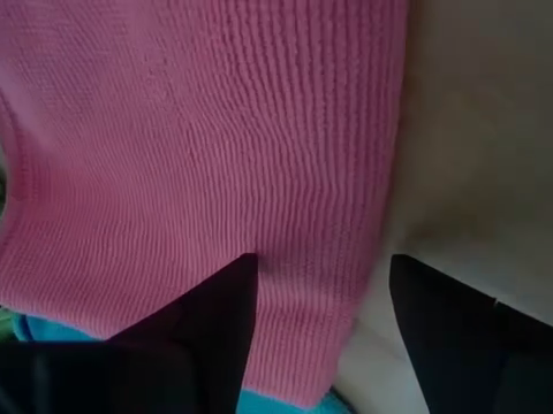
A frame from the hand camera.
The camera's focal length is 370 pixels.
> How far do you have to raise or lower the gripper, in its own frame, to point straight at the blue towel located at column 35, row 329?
down: 6.5 cm
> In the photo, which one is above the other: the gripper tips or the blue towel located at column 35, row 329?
the gripper tips
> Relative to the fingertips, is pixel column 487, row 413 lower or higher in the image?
lower
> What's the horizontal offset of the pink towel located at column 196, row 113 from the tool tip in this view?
left: 3.8 cm
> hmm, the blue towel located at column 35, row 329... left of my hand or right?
left
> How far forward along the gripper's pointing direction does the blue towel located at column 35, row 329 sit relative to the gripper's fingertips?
about 5.8 cm
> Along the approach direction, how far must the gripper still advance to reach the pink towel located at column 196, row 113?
about 0.8 cm
